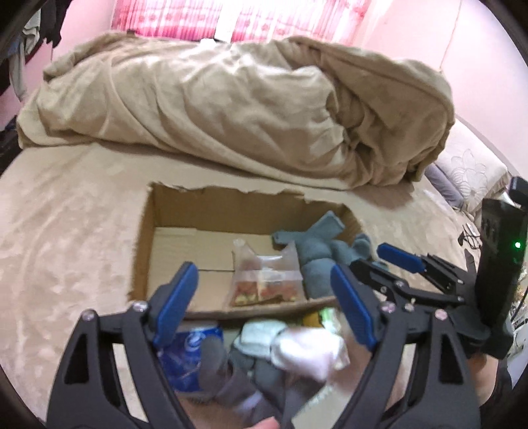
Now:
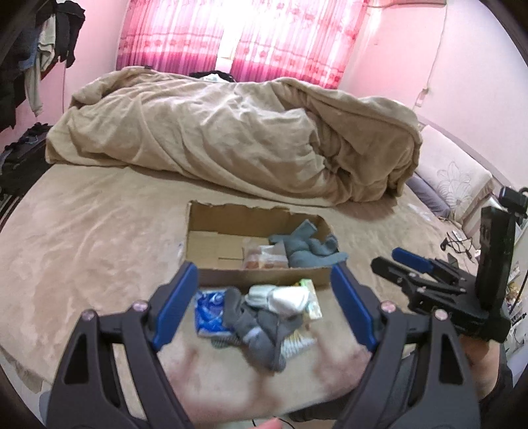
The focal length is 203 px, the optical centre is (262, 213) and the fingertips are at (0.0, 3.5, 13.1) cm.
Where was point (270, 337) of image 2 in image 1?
[275, 405]
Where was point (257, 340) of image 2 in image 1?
[255, 413]
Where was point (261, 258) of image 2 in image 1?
[261, 277]
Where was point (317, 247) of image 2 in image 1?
[345, 254]
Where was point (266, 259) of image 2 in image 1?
[269, 280]
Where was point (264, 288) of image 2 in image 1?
[266, 330]
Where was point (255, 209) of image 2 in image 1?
[252, 194]
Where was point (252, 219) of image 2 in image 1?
[248, 208]
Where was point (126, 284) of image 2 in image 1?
[72, 308]
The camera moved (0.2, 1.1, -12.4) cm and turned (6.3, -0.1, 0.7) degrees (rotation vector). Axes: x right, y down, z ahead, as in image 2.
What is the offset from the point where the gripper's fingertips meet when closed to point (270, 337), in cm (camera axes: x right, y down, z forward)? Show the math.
In image 1: (275, 405)
Lens distortion: too large to triangulate
Estimated depth ≈ 21.1 cm
Right of the camera ≈ 1.0 cm
Down from the camera ≈ 15.0 cm
Offset = (right, down, depth) − fingertips = (1.0, 15.0, 21.1) − (0.0, 3.5, 13.1) = (1.0, 11.5, 8.0) cm
Would the fingertips close on that exact spot? no
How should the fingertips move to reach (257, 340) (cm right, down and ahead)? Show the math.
In image 1: (255, 413)
Lens distortion: too large to triangulate
Estimated depth ≈ 20.1 cm
Right of the camera ≈ -0.5 cm
Down from the camera ≈ 14.7 cm
Offset = (right, down, depth) − fingertips = (-0.5, 14.7, 20.1) − (0.0, 3.5, 13.1) = (-0.5, 11.2, 7.0) cm
Would the fingertips close on that exact spot? no
